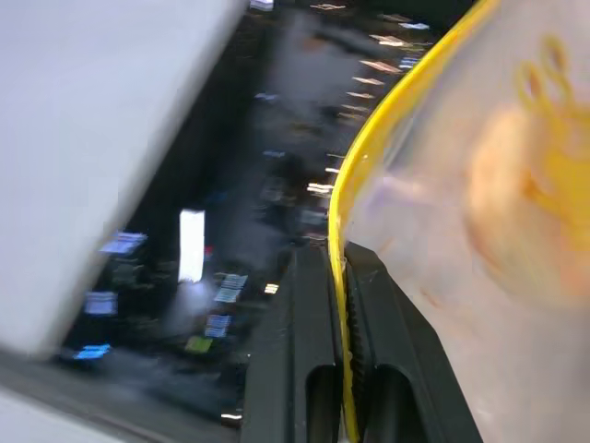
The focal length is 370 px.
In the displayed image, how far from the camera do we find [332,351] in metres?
0.064

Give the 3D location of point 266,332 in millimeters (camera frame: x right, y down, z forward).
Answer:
(-6, 20, 65)

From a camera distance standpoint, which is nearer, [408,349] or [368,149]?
[408,349]

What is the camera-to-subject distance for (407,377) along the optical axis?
6.0 cm

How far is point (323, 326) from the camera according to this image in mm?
67

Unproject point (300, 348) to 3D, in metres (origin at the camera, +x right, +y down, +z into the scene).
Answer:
(0.000, 0.022, 0.063)

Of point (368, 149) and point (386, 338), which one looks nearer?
point (386, 338)

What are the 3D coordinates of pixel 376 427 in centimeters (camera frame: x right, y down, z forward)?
(1.4, 3.7, 6.6)

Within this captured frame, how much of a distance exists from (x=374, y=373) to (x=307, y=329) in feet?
0.046

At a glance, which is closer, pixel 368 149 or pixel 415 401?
pixel 415 401

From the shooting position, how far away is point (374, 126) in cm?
9.7

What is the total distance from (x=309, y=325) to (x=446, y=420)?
27 mm

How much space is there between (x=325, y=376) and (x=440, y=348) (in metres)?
0.020

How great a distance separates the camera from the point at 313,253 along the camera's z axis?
81 millimetres

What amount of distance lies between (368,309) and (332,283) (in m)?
0.011

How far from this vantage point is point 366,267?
2.97 inches

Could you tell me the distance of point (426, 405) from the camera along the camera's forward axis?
5.8cm

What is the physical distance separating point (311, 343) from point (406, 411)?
0.019 m

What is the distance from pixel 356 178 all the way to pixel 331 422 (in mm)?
61

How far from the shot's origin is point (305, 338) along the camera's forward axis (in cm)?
6.5

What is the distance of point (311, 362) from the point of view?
0.061 metres
